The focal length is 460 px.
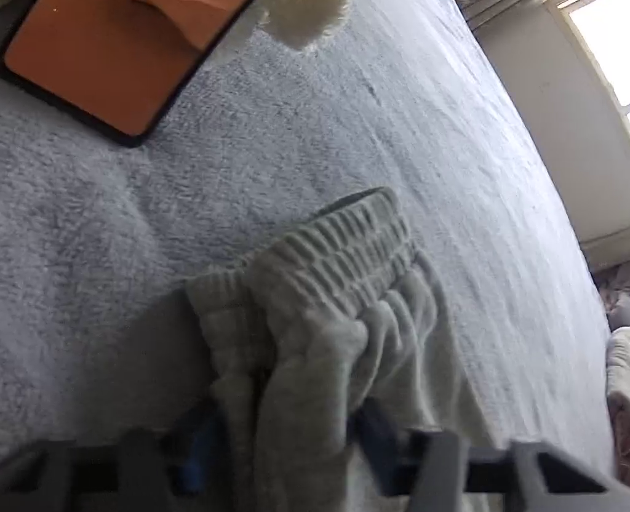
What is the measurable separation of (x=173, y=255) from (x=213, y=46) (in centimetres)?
8.6

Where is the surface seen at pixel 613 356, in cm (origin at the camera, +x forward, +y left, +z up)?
(112.3, -88.1, -26.9)

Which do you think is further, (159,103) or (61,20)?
(159,103)

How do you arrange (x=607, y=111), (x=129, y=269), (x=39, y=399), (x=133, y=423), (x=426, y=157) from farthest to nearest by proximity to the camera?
1. (x=607, y=111)
2. (x=426, y=157)
3. (x=129, y=269)
4. (x=133, y=423)
5. (x=39, y=399)

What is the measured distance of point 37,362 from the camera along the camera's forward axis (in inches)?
4.38

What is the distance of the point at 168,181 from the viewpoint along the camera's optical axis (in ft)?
0.583

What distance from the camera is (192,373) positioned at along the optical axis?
150 millimetres

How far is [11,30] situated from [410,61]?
519mm

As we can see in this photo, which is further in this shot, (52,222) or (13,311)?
(52,222)

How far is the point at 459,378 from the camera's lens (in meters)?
0.261

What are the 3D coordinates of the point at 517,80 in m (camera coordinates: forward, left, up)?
(2.333, -1.162, 1.027)

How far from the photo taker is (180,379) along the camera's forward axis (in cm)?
14.6

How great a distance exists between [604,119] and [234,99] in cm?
263.1

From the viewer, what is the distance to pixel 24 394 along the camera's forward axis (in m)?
0.104

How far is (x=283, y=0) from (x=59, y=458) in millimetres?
210

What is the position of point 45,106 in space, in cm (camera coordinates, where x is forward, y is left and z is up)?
(14.3, 9.8, 5.8)

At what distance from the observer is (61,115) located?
0.487ft

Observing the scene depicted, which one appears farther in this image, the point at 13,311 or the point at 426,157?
the point at 426,157

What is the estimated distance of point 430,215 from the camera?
1.226ft

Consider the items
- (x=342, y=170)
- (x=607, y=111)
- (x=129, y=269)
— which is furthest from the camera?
(x=607, y=111)

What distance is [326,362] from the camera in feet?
0.413

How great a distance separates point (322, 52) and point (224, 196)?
20.4 centimetres
